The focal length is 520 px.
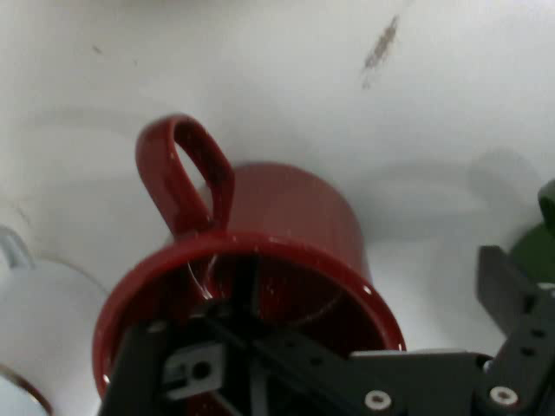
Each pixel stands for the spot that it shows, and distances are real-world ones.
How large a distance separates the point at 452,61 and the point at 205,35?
9.9cm

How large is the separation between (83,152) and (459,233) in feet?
0.566

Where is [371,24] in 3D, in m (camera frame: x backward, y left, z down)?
(-0.206, -0.037, -0.072)

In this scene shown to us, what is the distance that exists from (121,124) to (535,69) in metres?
0.172

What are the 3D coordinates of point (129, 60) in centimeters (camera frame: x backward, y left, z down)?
(-21.7, 6.1, -6.1)

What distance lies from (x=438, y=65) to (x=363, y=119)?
3.6cm

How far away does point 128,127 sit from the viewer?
229mm

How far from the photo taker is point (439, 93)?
0.710 ft

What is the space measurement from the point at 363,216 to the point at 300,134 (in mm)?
48

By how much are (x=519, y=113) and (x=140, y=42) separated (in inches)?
6.21

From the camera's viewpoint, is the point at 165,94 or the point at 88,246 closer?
the point at 165,94

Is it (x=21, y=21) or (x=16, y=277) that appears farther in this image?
(x=16, y=277)

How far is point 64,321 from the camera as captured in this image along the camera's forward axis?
21.7 cm

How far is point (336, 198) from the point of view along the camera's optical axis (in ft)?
0.750

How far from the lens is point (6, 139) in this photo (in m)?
0.235

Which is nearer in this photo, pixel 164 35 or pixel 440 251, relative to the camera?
pixel 164 35

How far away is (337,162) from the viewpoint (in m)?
0.230

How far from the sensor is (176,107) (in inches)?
8.81

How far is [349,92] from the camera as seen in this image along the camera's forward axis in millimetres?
218

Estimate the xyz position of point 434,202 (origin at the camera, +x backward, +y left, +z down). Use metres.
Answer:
(-0.235, -0.069, -0.002)

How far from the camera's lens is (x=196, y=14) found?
209mm
